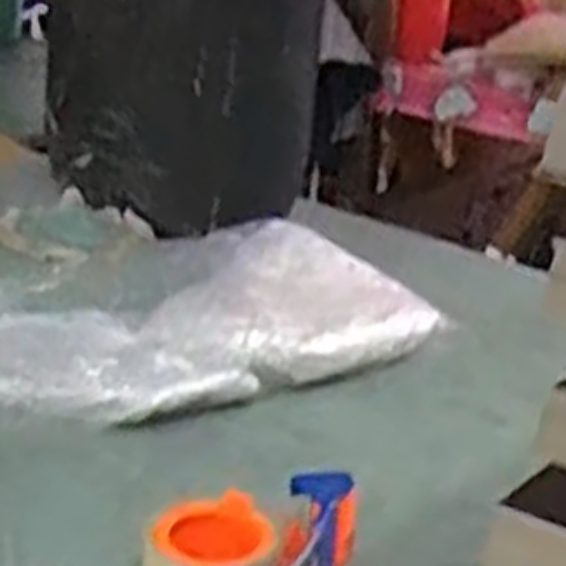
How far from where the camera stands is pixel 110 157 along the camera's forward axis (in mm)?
1555

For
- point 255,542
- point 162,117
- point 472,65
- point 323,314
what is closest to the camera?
point 255,542

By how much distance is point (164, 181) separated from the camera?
59.45 inches

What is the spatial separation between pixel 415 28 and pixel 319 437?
1799 millimetres

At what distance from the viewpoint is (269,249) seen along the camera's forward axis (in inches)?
51.52

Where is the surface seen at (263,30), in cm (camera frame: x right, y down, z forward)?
(-2.1, -28.5, 145.1)

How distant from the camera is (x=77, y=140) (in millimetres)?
1544

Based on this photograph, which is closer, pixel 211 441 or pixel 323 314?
pixel 211 441

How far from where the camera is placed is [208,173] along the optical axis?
1.481 metres

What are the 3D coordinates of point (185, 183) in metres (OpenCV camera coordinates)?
(-0.113, -0.115, 1.484)

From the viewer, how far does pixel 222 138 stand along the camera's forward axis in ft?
4.862

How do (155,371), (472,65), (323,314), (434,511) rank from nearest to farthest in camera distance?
(434,511)
(155,371)
(323,314)
(472,65)

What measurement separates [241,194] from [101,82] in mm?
223

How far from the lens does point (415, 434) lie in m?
1.051

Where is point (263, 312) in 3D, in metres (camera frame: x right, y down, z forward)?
(-0.017, 0.027, 1.161)

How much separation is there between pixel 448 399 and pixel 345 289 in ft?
0.553

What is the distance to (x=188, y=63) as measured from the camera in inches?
59.02

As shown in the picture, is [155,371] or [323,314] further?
[323,314]

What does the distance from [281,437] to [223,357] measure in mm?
91

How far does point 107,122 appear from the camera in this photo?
1545mm

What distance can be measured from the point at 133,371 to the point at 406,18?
5.990ft

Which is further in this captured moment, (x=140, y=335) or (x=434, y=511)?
(x=140, y=335)

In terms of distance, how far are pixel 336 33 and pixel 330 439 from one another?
146.5cm
